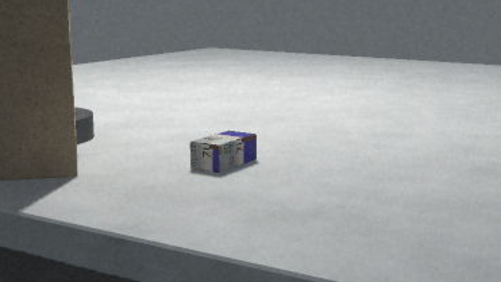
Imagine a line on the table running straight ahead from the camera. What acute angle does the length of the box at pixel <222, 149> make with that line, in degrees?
about 33°

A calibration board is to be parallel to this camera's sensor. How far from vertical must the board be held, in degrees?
about 12°

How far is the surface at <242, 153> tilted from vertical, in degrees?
about 0°

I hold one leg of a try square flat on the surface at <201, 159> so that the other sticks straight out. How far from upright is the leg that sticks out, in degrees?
about 90°

